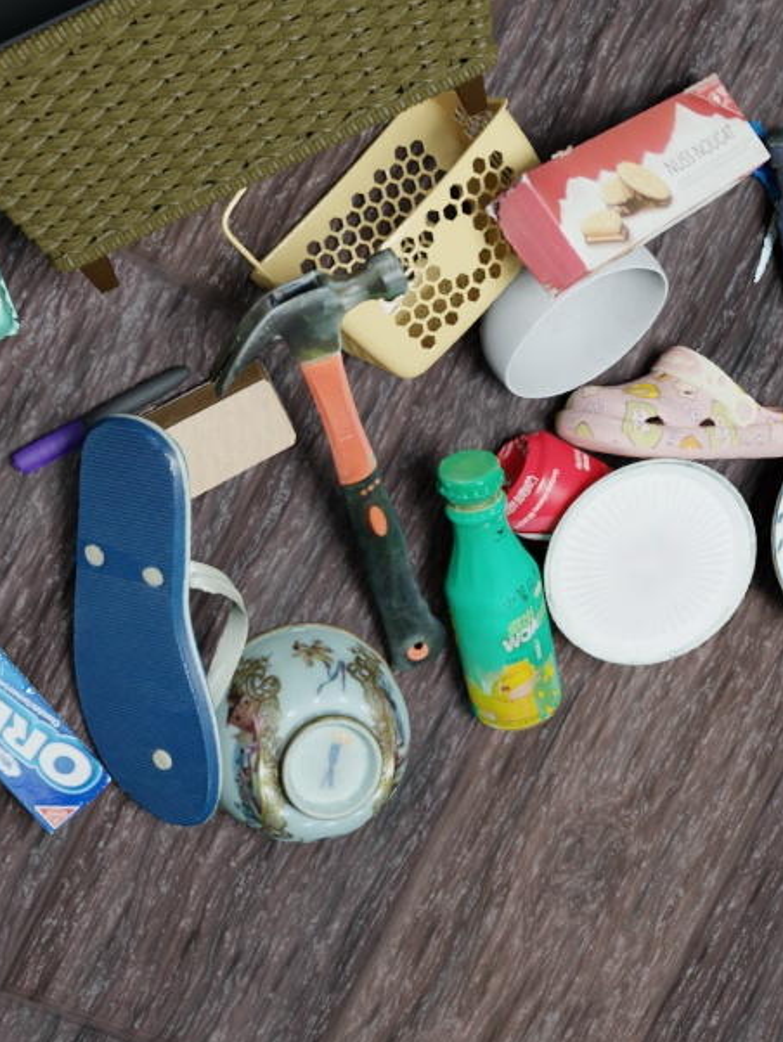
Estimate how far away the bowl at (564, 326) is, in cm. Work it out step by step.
Endpoints: (479, 336), (667, 299)
Physical span ≈ 13.3 cm
Apparent span = sqrt((667 - 479)^2 + (336 - 299)^2) = 192 px
Focal length ≈ 1590 px
Distance from the camera = focal length * physical span / apparent span = 1590 * 13.3 / 192 = 110.1 cm
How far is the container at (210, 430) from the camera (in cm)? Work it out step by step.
Endpoints: (178, 450), (279, 397)
Physical span ≈ 7.6 cm
Apparent span = sqrt((279 - 178)^2 + (450 - 397)^2) = 114 px
Distance from the camera = focal length * physical span / apparent span = 1590 * 7.6 / 114 = 106.0 cm
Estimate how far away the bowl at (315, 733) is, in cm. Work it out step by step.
Endpoints: (311, 623), (311, 842)
Physical span ≈ 15.2 cm
Apparent span = 842 - 623 = 219 px
Distance from the camera = focal length * physical span / apparent span = 1590 * 15.2 / 219 = 110.4 cm
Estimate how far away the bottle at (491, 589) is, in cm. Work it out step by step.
Endpoints: (465, 449), (523, 730)
Physical span ≈ 20.1 cm
Apparent span = sqrt((523 - 465)^2 + (730 - 449)^2) = 287 px
Distance from the camera = focal length * physical span / apparent span = 1590 * 20.1 / 287 = 111.4 cm
